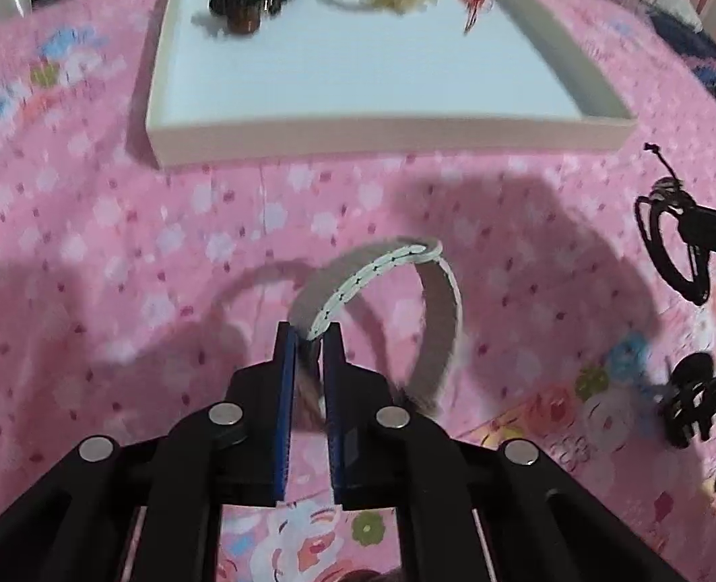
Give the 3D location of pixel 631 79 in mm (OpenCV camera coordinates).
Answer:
(290, -199, 318)

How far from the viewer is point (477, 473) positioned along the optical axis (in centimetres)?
7.1

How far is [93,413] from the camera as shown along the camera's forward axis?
14.6 centimetres

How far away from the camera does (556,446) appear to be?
17.5cm

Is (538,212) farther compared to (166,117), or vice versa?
(538,212)

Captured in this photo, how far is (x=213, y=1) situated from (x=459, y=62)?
0.19m

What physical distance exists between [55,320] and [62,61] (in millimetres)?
200

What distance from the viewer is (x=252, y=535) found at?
0.14 m

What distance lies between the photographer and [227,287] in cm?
18.2

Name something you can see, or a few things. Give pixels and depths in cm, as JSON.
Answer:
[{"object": "pink floral bedspread", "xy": [39, 276], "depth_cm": 16.0}]

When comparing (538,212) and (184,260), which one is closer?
(184,260)

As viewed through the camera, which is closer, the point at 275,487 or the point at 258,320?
the point at 275,487

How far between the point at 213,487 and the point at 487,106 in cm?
28.1

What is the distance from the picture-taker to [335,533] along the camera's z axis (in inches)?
5.87

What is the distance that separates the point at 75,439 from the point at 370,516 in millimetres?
127

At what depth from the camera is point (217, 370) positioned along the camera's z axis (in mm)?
167

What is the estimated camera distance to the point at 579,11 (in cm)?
36.0

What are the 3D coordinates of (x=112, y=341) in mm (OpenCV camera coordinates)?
(-107, 26, 160)
